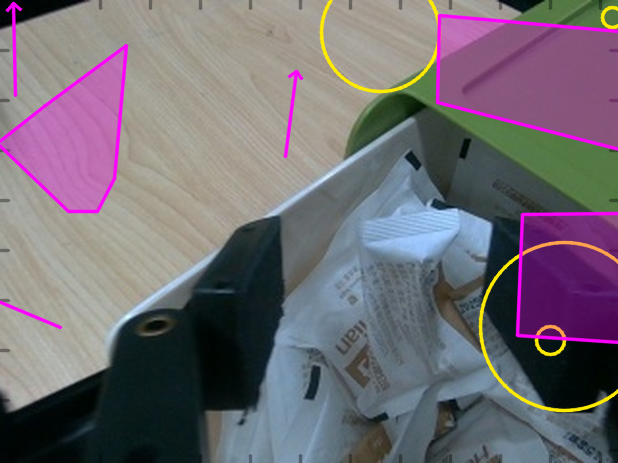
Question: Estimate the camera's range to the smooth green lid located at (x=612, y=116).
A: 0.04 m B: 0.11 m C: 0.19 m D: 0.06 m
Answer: B

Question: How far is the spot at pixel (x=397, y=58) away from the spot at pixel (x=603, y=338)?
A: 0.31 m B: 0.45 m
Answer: A

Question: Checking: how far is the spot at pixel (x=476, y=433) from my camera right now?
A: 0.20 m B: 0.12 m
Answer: B

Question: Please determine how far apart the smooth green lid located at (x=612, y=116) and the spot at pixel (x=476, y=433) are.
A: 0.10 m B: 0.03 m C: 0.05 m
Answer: A

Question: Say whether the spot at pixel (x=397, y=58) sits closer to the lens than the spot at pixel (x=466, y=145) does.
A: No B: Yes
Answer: A

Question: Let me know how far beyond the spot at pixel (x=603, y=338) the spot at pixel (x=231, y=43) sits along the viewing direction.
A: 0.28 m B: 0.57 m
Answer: A

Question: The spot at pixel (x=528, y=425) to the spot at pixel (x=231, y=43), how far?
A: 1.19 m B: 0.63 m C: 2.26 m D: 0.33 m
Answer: D

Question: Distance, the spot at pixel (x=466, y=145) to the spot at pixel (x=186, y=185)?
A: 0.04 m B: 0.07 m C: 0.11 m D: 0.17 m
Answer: D

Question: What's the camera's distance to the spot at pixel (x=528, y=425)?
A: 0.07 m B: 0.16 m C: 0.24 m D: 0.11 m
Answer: D

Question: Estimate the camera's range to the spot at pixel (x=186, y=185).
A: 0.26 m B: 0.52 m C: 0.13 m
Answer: A

